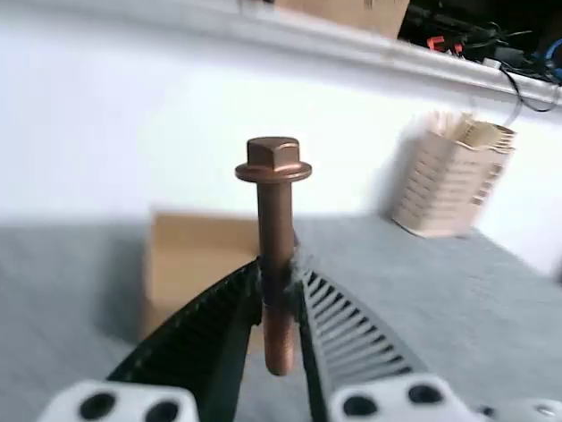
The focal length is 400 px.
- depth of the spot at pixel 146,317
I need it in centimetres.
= 31.7
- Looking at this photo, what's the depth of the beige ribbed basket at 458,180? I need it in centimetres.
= 65.3
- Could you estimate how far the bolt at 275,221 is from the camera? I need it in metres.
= 0.121
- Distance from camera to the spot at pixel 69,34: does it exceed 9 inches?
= Yes.
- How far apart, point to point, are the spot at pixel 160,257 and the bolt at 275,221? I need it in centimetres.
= 35.3
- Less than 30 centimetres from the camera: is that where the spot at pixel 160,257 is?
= No.
